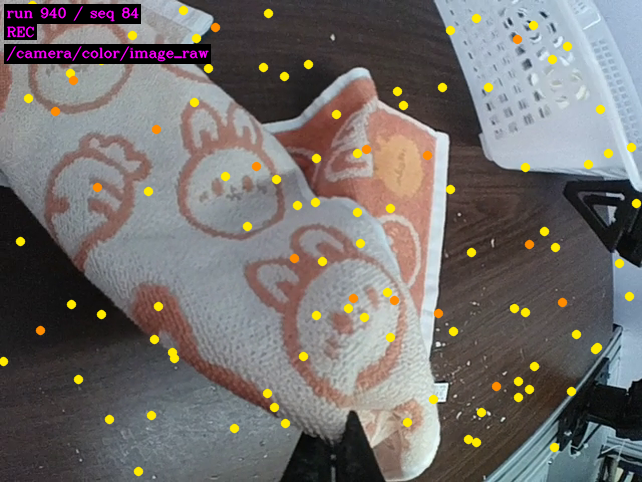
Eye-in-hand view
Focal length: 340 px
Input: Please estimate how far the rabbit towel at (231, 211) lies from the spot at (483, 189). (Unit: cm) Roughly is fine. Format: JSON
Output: {"answer_cm": 22}
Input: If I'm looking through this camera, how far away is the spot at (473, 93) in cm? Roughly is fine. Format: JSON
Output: {"answer_cm": 26}
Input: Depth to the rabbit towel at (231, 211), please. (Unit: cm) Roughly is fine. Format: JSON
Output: {"answer_cm": 13}
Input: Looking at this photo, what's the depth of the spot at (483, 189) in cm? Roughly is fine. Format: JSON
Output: {"answer_cm": 26}
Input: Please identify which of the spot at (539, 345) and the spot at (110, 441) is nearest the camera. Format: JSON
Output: {"answer": "spot at (110, 441)"}
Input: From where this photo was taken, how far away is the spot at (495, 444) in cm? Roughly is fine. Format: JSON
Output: {"answer_cm": 28}
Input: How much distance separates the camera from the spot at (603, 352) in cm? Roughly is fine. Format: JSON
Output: {"answer_cm": 44}
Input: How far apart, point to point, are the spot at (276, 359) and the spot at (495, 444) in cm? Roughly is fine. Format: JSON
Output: {"answer_cm": 31}
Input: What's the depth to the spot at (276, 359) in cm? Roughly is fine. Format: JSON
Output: {"answer_cm": 8}
